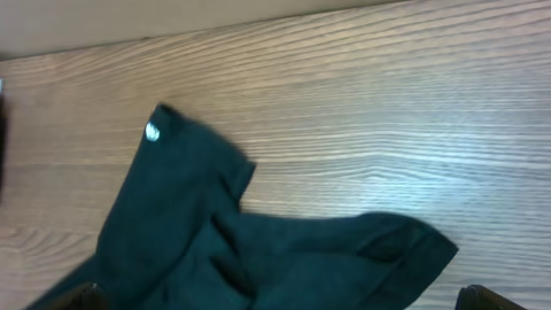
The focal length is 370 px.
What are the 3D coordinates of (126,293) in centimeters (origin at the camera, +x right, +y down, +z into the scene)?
(-17.1, 15.9, 42.4)

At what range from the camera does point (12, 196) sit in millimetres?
534

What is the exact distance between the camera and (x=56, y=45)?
53.4cm

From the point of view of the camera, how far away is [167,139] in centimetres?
43.9

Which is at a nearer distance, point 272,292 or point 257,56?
point 272,292

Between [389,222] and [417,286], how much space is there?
5.8 centimetres

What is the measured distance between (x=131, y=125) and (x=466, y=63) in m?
0.381

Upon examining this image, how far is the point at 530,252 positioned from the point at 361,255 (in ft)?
0.440

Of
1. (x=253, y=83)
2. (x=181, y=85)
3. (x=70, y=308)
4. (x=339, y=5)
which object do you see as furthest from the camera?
(x=181, y=85)

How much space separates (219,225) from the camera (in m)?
0.395

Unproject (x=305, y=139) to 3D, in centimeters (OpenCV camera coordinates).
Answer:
(3.1, -1.5, 37.9)

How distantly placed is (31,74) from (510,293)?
662mm

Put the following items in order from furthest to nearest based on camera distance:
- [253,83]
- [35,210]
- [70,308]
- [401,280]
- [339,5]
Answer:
[35,210] → [253,83] → [339,5] → [401,280] → [70,308]

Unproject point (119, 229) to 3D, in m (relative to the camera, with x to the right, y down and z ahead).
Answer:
(-0.185, 0.088, 0.442)

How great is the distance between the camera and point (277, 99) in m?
0.400

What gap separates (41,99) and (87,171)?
0.154 m

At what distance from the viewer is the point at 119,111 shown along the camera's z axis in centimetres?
48.3

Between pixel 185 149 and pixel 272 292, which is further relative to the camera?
pixel 185 149

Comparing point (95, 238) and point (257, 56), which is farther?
point (95, 238)

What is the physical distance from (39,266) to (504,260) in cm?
53.9

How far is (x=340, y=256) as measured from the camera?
340 mm

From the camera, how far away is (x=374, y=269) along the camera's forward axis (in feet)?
1.048

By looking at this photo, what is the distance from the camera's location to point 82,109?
511 mm
